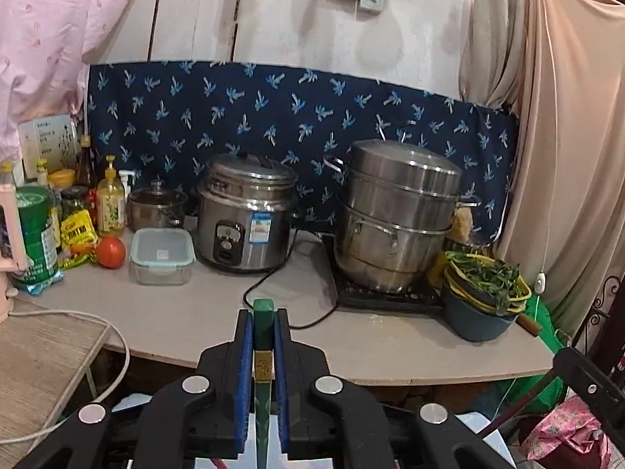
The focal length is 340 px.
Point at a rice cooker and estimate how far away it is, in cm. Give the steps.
Position in the image: (248, 194)
Edges: (199, 210), (294, 214)
Apparent span = sqrt((294 - 199)^2 + (214 - 210)^2) = 95 px
Actual span ≈ 23.1 cm
Depth = focal length * actual span / apparent span = 340 * 23.1 / 95 = 82.7 cm
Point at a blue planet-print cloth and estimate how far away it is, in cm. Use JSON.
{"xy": [162, 117], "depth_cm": 98.6}
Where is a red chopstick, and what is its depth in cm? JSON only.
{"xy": [220, 465], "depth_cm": 23.2}
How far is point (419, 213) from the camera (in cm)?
65.5
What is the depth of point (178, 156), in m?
1.05
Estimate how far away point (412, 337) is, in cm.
67.1
